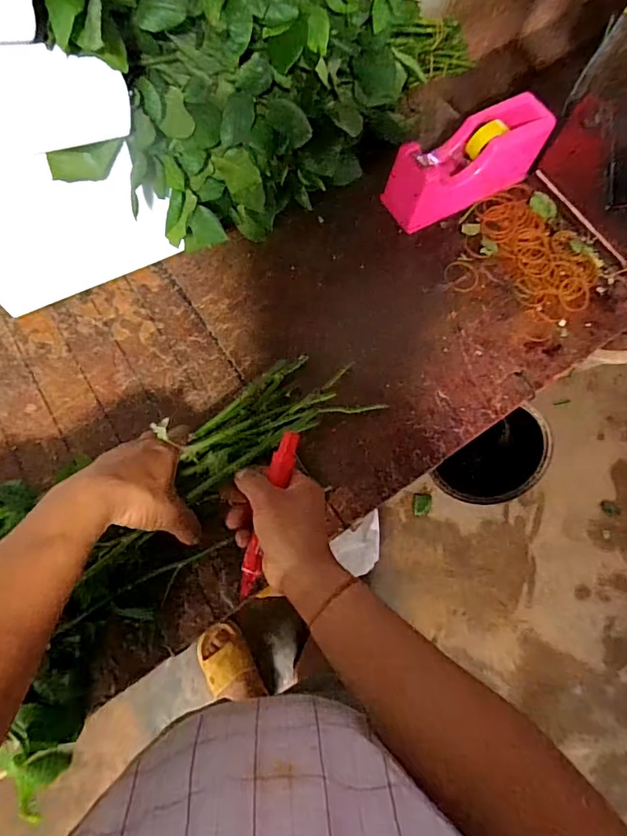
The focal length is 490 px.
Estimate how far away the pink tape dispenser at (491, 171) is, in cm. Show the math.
Opposite edges: (380, 200), (556, 122)
Real size: about 24.2 cm
Size in pixels = sqrt((556 - 380)^2 + (200 - 122)^2) = 193 px
Distance = focal length * real size / size in pixels = 490 * 24.2 / 193 = 61.4 cm
